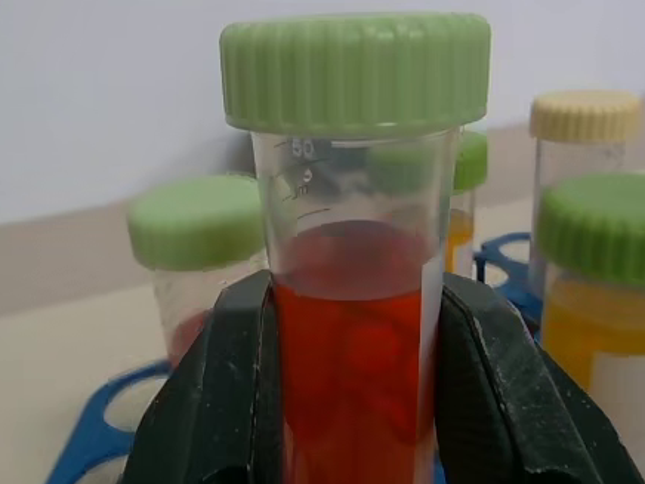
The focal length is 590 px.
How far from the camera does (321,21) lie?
63 millimetres

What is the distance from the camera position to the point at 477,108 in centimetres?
7.1

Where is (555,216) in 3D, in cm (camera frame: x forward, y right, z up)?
(12.3, 4.8, 0.5)

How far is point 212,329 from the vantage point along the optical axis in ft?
0.25

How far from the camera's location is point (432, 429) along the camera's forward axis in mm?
89

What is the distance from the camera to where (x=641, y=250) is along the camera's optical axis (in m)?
0.11

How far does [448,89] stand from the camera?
0.215ft

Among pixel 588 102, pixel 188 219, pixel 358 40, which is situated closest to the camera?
pixel 358 40

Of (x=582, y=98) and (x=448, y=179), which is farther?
(x=582, y=98)

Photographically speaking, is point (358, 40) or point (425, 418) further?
point (425, 418)

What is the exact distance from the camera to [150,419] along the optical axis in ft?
0.21

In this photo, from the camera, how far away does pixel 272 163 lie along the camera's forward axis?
74mm

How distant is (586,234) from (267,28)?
0.08 meters

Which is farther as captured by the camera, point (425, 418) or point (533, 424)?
point (425, 418)

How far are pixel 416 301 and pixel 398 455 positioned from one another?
2.4 centimetres

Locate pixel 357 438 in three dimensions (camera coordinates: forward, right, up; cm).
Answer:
(8.2, 0.5, -2.8)

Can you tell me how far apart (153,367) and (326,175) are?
0.16 metres

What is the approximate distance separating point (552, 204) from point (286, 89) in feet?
0.27

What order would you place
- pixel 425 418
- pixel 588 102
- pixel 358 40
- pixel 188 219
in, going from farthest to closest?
pixel 588 102
pixel 188 219
pixel 425 418
pixel 358 40

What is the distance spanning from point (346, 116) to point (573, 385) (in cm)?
3.9

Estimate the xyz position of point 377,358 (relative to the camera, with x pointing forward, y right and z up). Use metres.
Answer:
(0.078, 0.007, -0.015)

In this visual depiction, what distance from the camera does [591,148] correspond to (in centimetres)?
19.8
